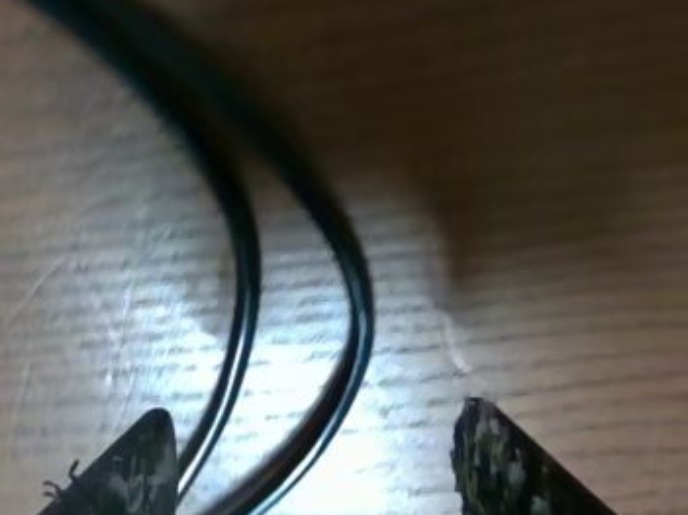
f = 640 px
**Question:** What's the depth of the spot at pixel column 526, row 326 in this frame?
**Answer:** The camera is separated from the spot at pixel column 526, row 326 by 11.7 centimeters.

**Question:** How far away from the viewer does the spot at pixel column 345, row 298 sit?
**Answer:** The picture puts the spot at pixel column 345, row 298 at a depth of 11.5 centimeters.

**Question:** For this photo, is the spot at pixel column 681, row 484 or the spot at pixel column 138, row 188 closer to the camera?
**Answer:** Of the spot at pixel column 138, row 188 and the spot at pixel column 681, row 484, the one nearer the lens is the spot at pixel column 138, row 188.

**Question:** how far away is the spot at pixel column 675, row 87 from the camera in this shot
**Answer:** In this image, the depth of the spot at pixel column 675, row 87 is roughly 10.3 centimeters.

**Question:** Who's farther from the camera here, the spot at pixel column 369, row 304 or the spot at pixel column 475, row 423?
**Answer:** Out of the spot at pixel column 369, row 304 and the spot at pixel column 475, row 423, the one further from the camera is the spot at pixel column 369, row 304.

